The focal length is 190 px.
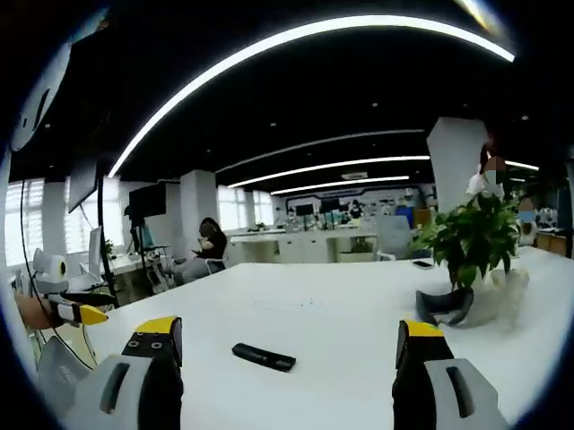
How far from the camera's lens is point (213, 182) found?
13.010 feet

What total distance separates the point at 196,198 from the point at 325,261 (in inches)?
110.28

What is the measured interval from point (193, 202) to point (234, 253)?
1.465 metres

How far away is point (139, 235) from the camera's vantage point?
1.447 metres

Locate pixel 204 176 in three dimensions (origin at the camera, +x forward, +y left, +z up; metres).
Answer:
(3.734, 1.855, 1.149)

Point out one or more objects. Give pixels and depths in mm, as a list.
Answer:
- table [358,340]: 362 mm
- remote control [264,356]: 326 mm

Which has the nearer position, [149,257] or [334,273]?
[334,273]

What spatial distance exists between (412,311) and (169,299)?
0.905 m

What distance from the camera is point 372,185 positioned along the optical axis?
435.6 cm

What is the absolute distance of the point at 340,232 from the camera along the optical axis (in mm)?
2703

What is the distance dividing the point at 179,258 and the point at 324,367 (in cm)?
274.3

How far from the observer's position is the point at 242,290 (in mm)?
777

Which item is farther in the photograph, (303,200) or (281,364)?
(303,200)

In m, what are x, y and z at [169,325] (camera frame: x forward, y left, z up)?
(0.079, 0.066, -0.053)

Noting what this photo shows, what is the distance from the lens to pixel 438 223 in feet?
1.404

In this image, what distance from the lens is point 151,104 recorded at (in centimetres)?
136.7

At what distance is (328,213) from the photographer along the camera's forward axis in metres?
4.945

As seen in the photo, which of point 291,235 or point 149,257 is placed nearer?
point 149,257
